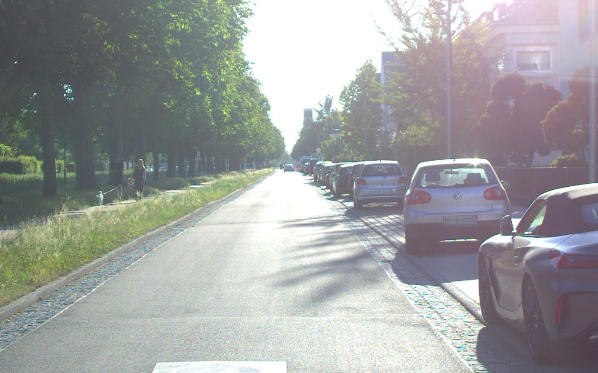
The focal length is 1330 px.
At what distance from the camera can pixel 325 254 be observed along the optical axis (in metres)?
21.6

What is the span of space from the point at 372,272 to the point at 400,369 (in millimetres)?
8642

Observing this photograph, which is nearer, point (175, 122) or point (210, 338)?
point (210, 338)

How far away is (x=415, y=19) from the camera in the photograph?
5864 cm

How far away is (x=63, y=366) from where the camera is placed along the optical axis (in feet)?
34.2

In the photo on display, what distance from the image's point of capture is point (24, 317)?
1396 centimetres

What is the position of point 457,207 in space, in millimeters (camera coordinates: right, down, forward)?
(2494, 322, 20903)

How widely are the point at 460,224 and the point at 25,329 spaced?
32.2ft

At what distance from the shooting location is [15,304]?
14349 mm

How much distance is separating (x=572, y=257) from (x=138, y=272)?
33.0 ft

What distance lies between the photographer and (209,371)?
983 cm

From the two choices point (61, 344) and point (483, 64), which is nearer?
point (61, 344)

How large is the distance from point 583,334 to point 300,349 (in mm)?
2546

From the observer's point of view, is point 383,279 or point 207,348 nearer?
point 207,348

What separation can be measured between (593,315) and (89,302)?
7.03 metres

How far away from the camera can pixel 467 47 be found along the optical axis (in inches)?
2189

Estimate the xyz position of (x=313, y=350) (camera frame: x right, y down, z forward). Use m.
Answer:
(0.12, 1.34, 10.95)

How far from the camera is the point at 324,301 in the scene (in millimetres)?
14752

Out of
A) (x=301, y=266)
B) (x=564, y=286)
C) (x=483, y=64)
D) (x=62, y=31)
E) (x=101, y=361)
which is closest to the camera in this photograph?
(x=564, y=286)

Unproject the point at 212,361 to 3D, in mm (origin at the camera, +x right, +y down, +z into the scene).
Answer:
(-677, 1362, 10367)

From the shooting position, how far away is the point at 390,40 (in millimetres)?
58235

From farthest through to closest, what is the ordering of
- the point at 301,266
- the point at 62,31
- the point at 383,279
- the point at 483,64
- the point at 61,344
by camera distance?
1. the point at 483,64
2. the point at 62,31
3. the point at 301,266
4. the point at 383,279
5. the point at 61,344

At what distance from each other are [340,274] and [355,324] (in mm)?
5404
